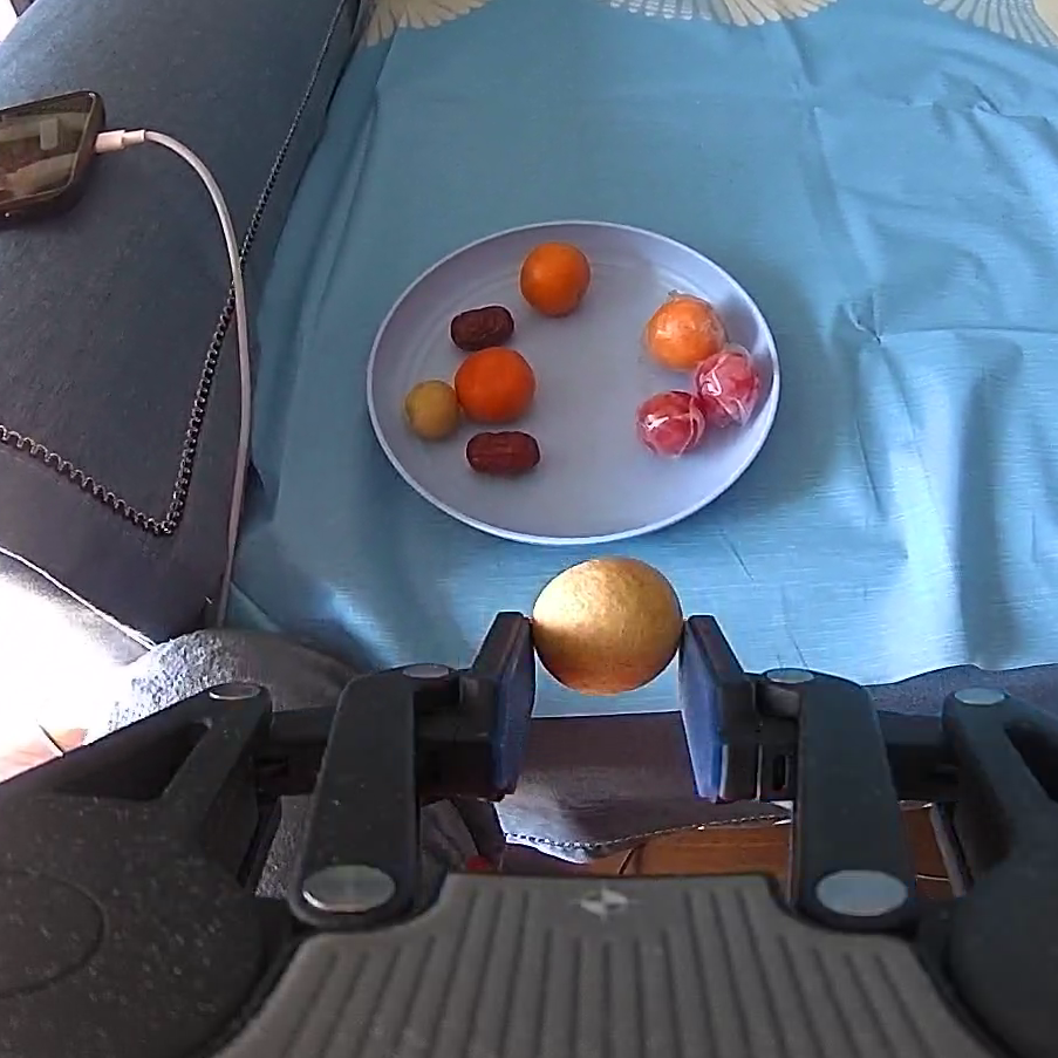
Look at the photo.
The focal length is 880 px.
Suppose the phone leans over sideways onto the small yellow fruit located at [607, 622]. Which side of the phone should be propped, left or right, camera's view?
Right.
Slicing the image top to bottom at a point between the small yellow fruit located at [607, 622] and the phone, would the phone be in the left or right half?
Left.
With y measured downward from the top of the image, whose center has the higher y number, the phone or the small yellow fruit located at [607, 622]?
The small yellow fruit.
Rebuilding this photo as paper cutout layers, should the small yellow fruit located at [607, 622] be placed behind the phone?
No.
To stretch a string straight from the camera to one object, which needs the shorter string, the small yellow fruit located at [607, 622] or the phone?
The small yellow fruit.
